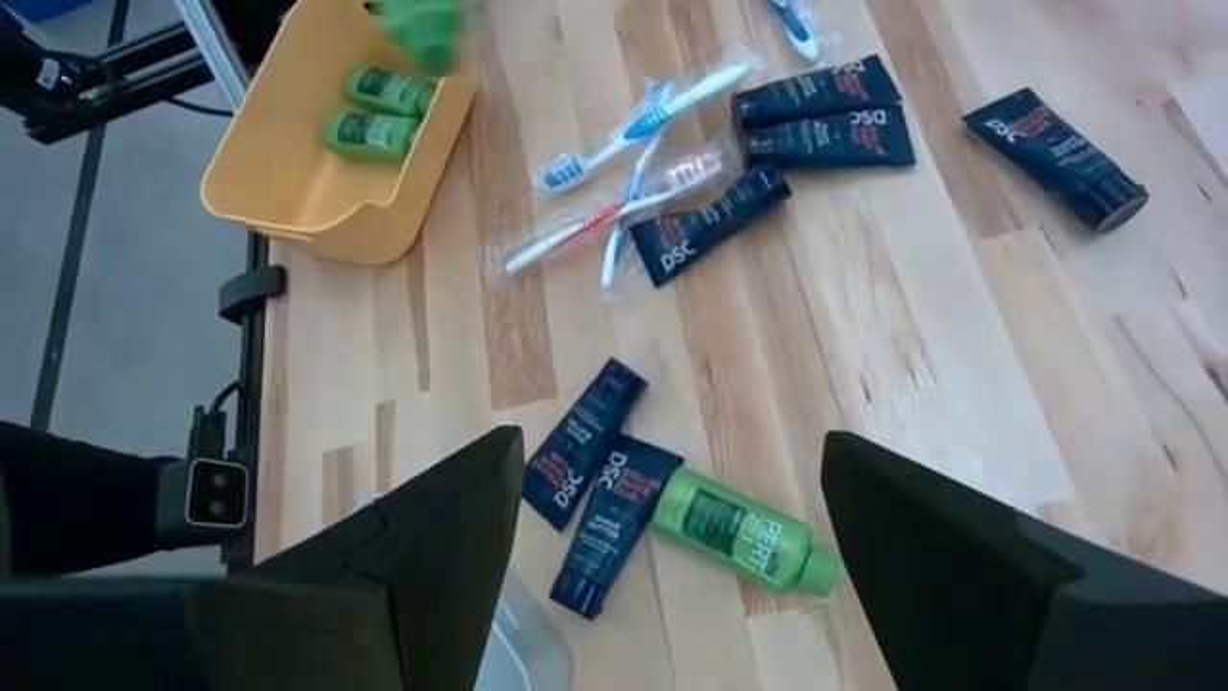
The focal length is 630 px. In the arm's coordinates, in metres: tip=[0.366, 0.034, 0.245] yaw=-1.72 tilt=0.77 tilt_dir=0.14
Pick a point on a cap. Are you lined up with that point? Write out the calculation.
Cap: pixel (820, 572)
Where the gripper would land, going straight down: (757, 546)
Offset right in the image ≈ 0.029 m
Offset up in the image ≈ -0.013 m
Image right, in the arm's axes = (cos(yaw), sin(yaw)) = (cos(-1.72), sin(-1.72)) = (-0.149, -0.989)
Image up, in the arm's axes = (-sin(yaw), cos(yaw)) = (0.989, -0.149)
Move = offset right × image right + offset up × image up = 0.029 × (-0.149, -0.989) + (-0.013) × (0.989, -0.149) = (-0.017, -0.027) m
Goal = tip + move = (0.366, 0.034) + (-0.017, -0.027) = (0.349, 0.007) m
Distance to move = √((-0.017)² + (-0.027)²) = 0.032 m
Lined up (within 0.02 m)? 0.032 ≥ 0.02, so no
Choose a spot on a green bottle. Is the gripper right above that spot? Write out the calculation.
Green bottle: pixel (714, 519)
Where the gripper would land, going straight down: (757, 546)
Offset right in the image ≈ -0.021 m
Offset up in the image ≈ 0.014 m
Image right, in the arm's axes = (cos(yaw), sin(yaw)) = (cos(-1.72), sin(-1.72)) = (-0.149, -0.989)
Image up, in the arm's axes = (-sin(yaw), cos(yaw)) = (0.989, -0.149)
Move = offset right × image right + offset up × image up = -0.021 × (-0.149, -0.989) + 0.014 × (0.989, -0.149) = (0.017, 0.019) m
Goal = tip + move = (0.366, 0.034) + (0.017, 0.019) = (0.383, 0.053) m
Distance to move = √(0.017² + 0.019²) = 0.025 m
Lined up (within 0.02 m)? 0.025 ≥ 0.02, so no
